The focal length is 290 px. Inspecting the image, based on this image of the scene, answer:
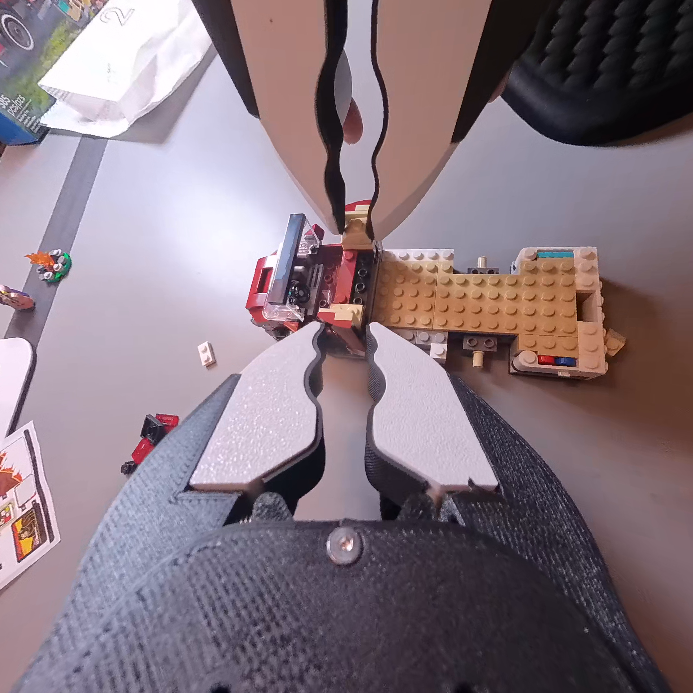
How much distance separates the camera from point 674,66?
6.32 inches

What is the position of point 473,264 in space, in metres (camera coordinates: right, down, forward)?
(0.078, -0.050, 0.178)

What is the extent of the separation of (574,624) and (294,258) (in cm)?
13.9

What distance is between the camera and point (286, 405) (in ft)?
0.273

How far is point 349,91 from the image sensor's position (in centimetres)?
12.6

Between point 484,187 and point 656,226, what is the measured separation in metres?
0.093

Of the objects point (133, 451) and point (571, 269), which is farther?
point (133, 451)

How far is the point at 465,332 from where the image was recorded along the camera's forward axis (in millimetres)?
156

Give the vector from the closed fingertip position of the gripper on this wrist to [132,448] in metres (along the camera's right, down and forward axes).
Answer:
(-0.146, 0.079, 0.055)

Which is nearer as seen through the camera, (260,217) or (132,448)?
(132,448)

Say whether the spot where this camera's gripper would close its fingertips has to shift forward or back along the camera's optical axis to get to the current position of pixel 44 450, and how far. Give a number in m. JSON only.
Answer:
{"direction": "forward", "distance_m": 0.072}

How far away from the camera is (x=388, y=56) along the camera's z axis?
7.8 centimetres

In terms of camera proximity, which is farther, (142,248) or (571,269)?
(142,248)

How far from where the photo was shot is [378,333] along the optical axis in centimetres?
11.7

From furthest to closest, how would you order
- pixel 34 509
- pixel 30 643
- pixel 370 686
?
pixel 34 509
pixel 30 643
pixel 370 686

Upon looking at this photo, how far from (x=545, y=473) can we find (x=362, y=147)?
0.248m

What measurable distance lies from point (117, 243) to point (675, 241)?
0.403 m

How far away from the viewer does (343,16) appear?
8.2 cm

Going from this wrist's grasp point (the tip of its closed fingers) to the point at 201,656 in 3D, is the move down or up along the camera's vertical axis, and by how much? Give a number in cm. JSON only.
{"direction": "down", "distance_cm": 5.0}

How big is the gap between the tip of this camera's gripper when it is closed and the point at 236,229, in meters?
0.154

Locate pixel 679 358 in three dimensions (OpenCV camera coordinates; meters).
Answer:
(0.158, 0.006, 0.138)

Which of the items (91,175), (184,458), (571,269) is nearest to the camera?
(184,458)

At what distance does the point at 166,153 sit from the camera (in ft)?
0.953

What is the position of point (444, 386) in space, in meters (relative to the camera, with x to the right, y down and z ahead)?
(0.030, 0.013, 0.090)

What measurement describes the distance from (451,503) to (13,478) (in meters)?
0.314

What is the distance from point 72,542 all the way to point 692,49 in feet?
1.543

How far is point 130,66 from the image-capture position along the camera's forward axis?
0.971 feet
